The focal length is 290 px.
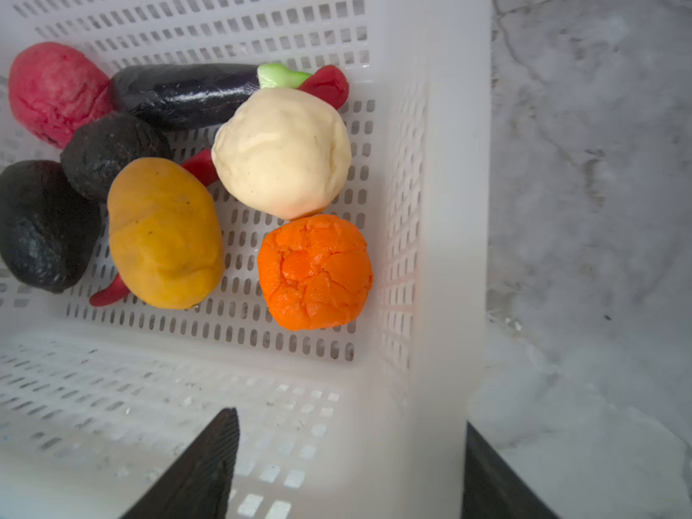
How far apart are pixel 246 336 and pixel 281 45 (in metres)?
0.180

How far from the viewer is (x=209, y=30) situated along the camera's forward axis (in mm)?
181

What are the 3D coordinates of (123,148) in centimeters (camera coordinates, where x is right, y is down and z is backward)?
(-14.2, -6.6, -18.0)

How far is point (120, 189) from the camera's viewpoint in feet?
0.520

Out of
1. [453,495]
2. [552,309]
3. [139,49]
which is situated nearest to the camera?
[453,495]

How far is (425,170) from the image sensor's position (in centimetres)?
8.7

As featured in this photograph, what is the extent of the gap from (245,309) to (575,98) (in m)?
0.246

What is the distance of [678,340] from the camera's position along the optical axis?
0.155 m

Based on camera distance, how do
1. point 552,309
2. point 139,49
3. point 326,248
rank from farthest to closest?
point 139,49 → point 552,309 → point 326,248

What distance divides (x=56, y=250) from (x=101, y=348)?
0.071m

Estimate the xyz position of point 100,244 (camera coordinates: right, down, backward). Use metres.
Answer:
(-0.185, -0.011, -0.214)

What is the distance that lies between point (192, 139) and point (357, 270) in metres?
0.162

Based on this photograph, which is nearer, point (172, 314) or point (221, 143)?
point (221, 143)

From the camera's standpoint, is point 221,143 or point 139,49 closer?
point 221,143

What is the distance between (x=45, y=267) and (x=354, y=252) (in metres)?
0.215

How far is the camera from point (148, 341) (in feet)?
0.692

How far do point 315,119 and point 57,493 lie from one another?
0.176m

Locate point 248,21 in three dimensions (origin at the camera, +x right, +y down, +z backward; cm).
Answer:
(-6.0, -13.5, -17.4)

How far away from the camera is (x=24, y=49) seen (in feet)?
0.633

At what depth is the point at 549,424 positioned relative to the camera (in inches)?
6.34

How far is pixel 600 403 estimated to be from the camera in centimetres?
15.8

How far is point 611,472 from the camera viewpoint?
15.3 cm

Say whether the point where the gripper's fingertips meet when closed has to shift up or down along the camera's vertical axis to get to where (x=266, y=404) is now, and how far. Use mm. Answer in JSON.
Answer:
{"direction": "down", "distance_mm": 25}

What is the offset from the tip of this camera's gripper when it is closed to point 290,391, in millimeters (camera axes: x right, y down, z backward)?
(-30, 24, -78)

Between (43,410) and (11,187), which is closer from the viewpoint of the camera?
(43,410)

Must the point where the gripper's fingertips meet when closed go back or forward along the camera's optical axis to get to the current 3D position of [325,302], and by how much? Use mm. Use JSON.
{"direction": "forward", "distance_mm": 49}

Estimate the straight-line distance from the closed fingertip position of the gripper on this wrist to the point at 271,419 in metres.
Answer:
0.069
